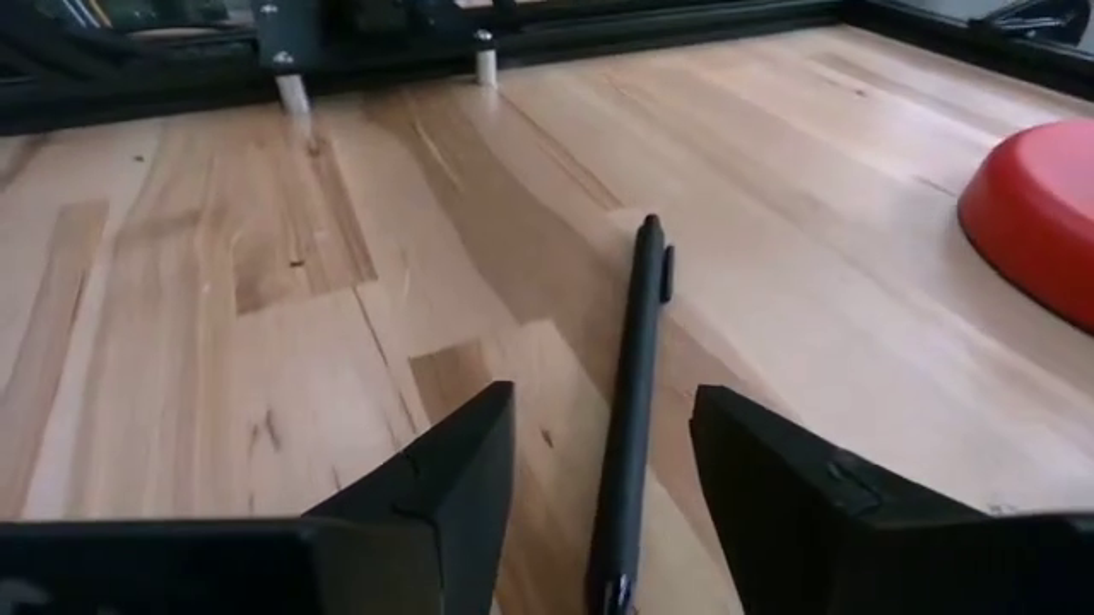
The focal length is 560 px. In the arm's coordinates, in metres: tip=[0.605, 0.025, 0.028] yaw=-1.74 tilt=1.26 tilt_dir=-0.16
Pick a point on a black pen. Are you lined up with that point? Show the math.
Black pen: pixel (617, 528)
Spot straight below the gripper: (606, 481)
Gap right in the picture: about 0.002 m
Gap up in the picture: about -0.012 m
Picture right, in the arm's axes = (cos(yaw), sin(yaw)) = (cos(-1.74), sin(-1.74)) = (-0.168, -0.986)
Picture up, in the arm's axes = (-sin(yaw), cos(yaw)) = (0.986, -0.168)
Move = gap right * picture right + gap up * picture up = 0.002 * (-0.168, -0.986) + (-0.012) * (0.986, -0.168) = (-0.012, 0.000) m
New position = tip + move = (0.605, 0.025) + (-0.012, 0.000) = (0.593, 0.025) m
Distance to move = sqrt((-0.012)^2 + 0.000^2) = 0.012 m
Lined up (within 0.02 m)? 0.012 < 0.02, so yes
